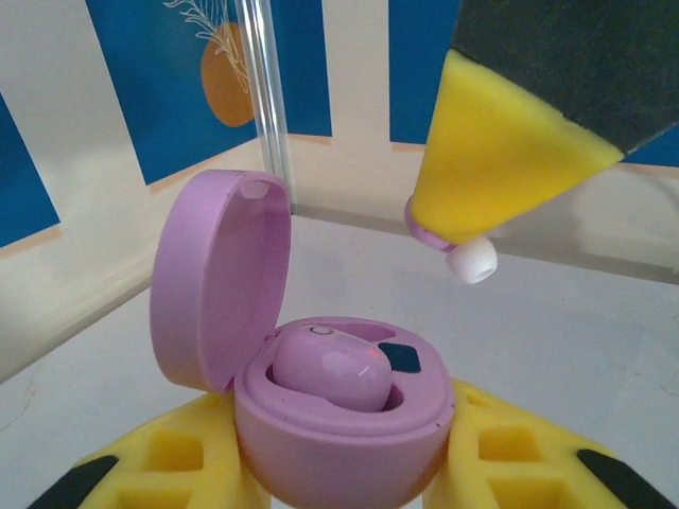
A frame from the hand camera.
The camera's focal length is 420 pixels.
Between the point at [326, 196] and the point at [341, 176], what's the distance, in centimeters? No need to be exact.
6cm.
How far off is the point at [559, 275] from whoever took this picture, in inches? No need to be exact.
22in.
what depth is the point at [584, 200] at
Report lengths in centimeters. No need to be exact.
58cm.
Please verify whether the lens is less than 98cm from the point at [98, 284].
Yes.
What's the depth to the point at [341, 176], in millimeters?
774mm.
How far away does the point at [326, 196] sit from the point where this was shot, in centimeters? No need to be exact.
81cm.
